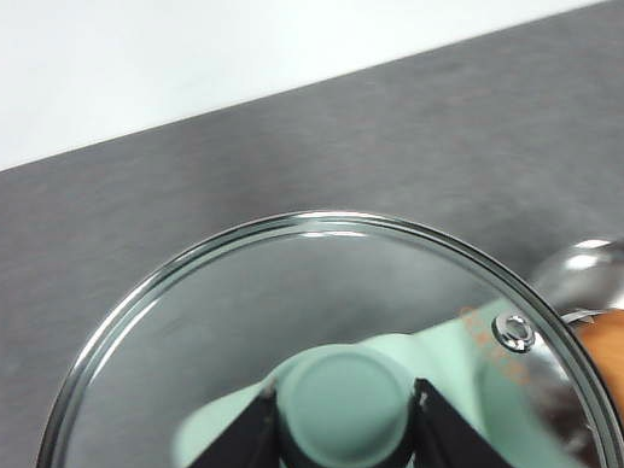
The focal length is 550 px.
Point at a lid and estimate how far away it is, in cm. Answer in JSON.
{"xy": [330, 305], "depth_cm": 18.1}
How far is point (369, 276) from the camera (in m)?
0.182
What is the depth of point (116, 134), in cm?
53.6
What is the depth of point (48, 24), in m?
0.422
